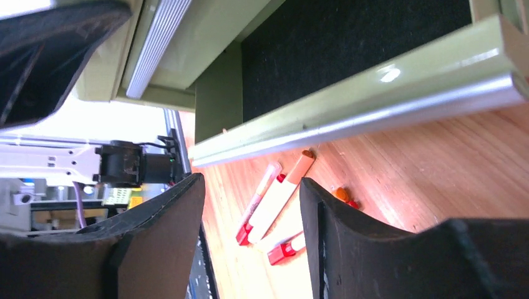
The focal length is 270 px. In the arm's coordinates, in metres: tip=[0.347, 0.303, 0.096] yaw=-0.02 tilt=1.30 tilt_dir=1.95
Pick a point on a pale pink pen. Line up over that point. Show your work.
Pale pink pen: at (274, 168)
Going straight down, the gripper lands at: (345, 185)
Gap right in the image ≈ -0.077 m
Gap up in the image ≈ 0.022 m
Image right, in the arm's axes = (cos(yaw), sin(yaw)) = (cos(-0.02), sin(-0.02)) = (1.000, -0.020)
Image up, in the arm's axes = (-sin(yaw), cos(yaw)) = (0.020, 1.000)
Move = gap right * image right + gap up * image up = -0.077 * (1.000, -0.020) + 0.022 * (0.020, 1.000) = (-0.077, 0.024) m
Goal = tip + move = (0.347, 0.303) + (-0.077, 0.024) = (0.270, 0.327) m
Length of the move = sqrt((-0.077)^2 + 0.024^2) = 0.081 m
Lined up before the move (within 0.02 m)? 0.081 >= 0.02, so no
